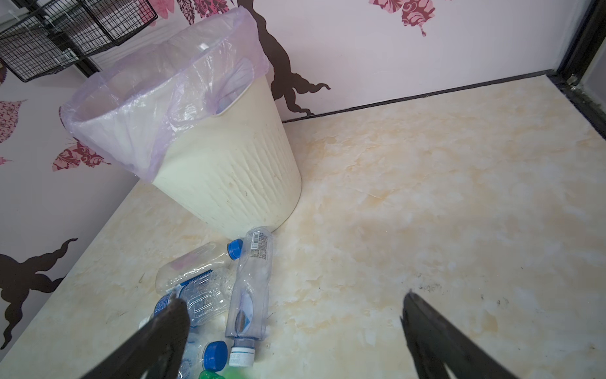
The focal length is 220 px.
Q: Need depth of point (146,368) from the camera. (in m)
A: That's 0.071 metres.
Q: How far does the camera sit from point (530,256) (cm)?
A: The depth is 28.9 centimetres.
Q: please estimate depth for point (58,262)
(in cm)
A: Close to 59.6 centimetres.
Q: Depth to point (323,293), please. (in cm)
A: The depth is 33.9 centimetres.
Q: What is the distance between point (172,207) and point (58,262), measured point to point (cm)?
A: Roughly 36.2 centimetres in a straight line.
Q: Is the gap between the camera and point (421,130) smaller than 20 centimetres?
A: No.
